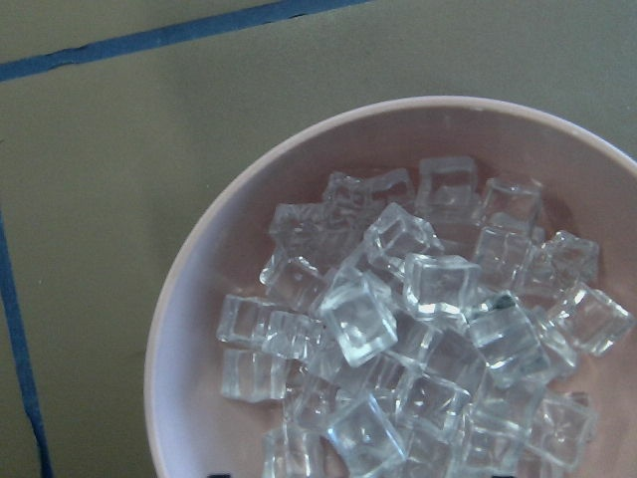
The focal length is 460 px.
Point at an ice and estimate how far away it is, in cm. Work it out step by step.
Location: (253, 378)
Opposite edges: (223, 374), (284, 378)
Size in pixels = sqrt((284 - 223)**2 + (378 - 374)**2) = 61 px
Actual size ~ 2.8 cm
Depth = focal length * actual size / size in pixels = 460 * 2.8 / 61 = 21.1 cm
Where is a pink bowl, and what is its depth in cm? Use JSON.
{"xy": [204, 433], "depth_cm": 19.0}
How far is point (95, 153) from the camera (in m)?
0.260
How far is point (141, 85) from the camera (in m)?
0.257
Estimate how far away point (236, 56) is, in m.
0.253
